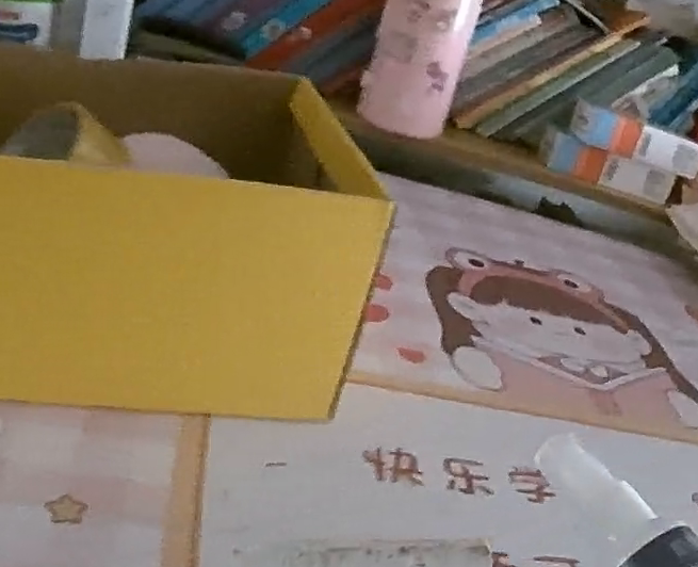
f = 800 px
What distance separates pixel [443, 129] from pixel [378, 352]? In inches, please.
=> Approx. 16.4 inches.
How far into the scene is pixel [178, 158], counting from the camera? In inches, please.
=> Approx. 18.1 inches.
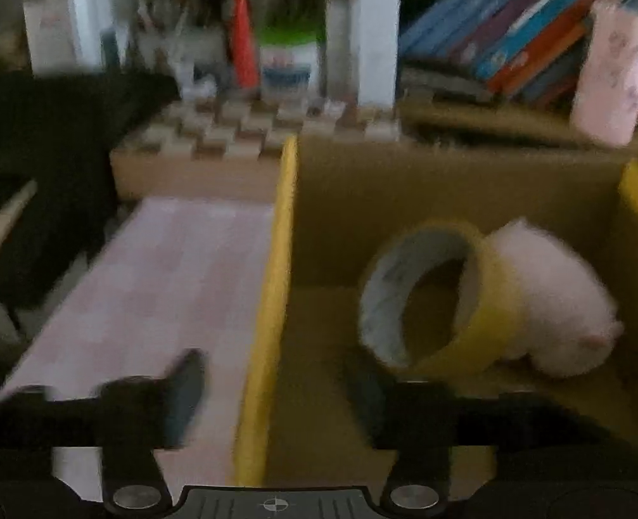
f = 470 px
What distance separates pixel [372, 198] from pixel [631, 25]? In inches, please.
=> Approx. 15.7 inches.
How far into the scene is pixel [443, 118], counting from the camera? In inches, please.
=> Approx. 20.5 inches.
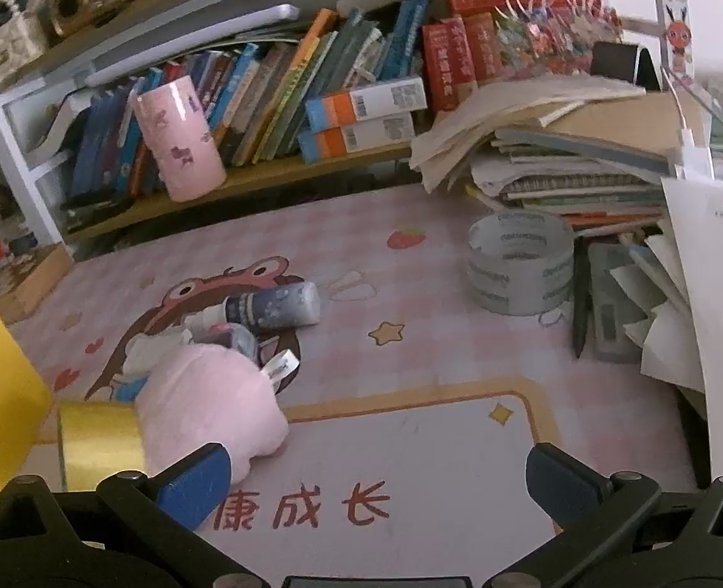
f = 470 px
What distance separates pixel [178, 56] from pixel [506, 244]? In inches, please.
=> Approx. 20.8 inches.
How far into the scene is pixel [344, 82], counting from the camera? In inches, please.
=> Approx. 22.8 inches.
